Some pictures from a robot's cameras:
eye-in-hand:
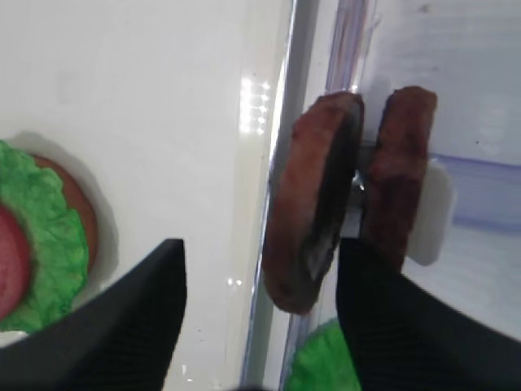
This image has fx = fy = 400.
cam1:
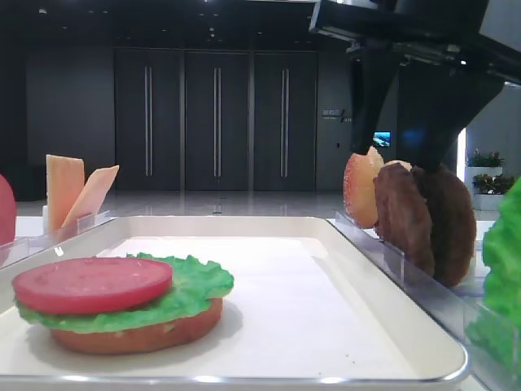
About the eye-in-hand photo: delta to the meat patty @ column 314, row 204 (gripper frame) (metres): right 0.02 / up 0.02 / forward 0.00
